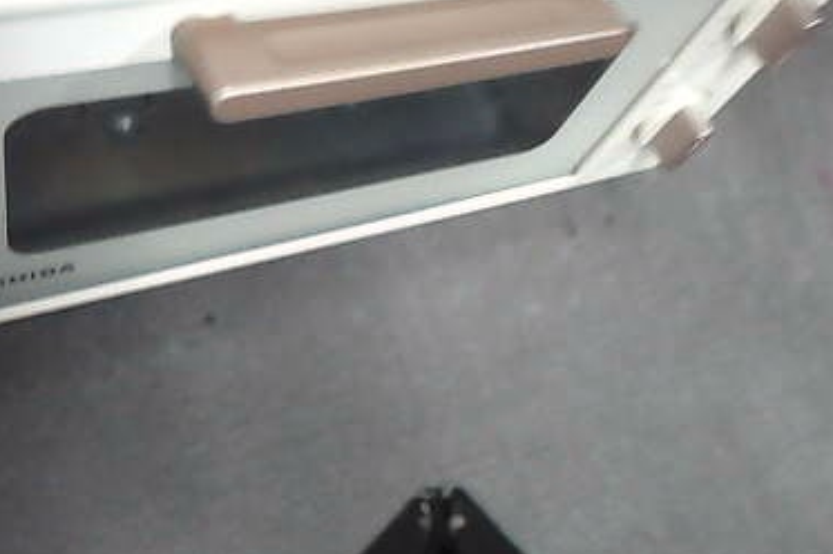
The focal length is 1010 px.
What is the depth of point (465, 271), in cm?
49.2
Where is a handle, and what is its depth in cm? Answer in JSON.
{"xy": [257, 70], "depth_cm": 25.7}
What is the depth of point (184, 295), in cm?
43.7
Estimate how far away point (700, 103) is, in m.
0.454
